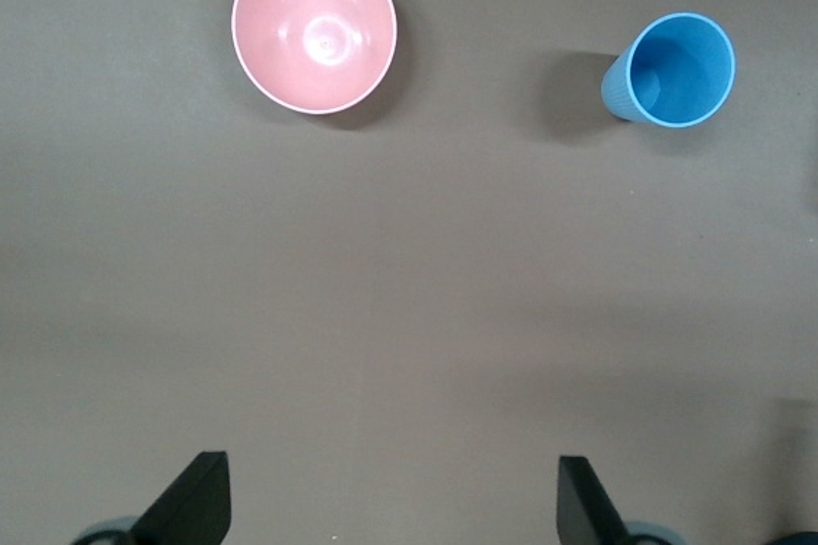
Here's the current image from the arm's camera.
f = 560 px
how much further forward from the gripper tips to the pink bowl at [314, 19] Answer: About 0.366 metres
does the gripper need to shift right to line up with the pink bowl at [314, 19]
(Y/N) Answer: N
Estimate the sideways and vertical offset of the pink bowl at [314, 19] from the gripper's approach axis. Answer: Left 0.095 metres, up 0.238 metres
